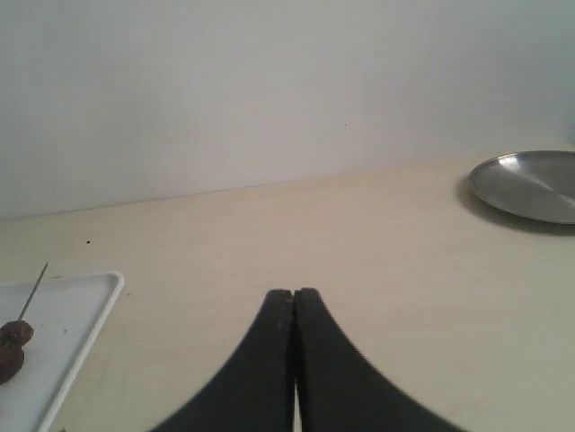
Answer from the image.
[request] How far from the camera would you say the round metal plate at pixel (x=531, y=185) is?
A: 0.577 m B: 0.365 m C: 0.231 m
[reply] A
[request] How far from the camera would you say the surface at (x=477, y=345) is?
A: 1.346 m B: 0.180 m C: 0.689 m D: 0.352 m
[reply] D
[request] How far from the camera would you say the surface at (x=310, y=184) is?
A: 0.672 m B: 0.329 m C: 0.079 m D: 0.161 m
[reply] A
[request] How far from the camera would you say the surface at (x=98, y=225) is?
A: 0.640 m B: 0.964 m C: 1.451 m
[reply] A
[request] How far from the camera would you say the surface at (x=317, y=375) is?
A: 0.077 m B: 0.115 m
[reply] A
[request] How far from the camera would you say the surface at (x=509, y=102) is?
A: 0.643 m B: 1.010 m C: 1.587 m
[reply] A
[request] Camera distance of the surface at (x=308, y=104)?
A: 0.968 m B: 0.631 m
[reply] B
